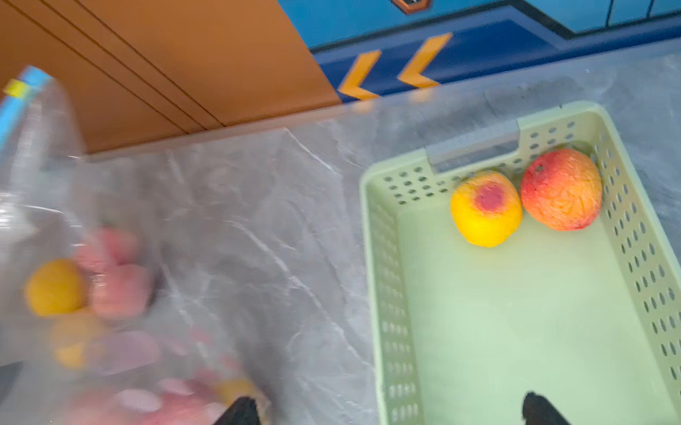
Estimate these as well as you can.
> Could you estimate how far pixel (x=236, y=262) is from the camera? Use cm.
roughly 47.6cm
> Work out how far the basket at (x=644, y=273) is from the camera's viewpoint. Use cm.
roughly 24.9cm
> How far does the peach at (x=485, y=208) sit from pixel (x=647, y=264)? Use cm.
roughly 12.3cm
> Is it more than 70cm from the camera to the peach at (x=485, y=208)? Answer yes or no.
no
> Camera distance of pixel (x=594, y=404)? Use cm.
roughly 26.8cm
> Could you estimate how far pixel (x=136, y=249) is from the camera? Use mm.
roughly 529mm
